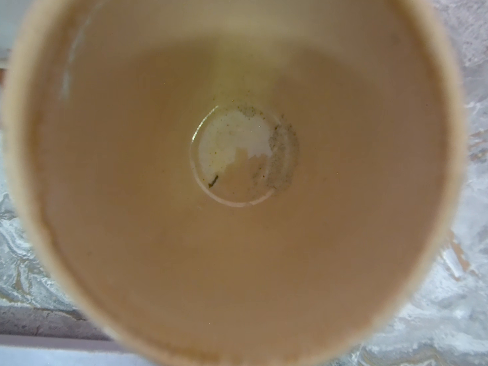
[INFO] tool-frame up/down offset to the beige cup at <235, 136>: 5 centimeters up
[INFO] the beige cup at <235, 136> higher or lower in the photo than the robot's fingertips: higher
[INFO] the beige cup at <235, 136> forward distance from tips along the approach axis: 6 centimeters
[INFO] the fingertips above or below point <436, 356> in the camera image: above
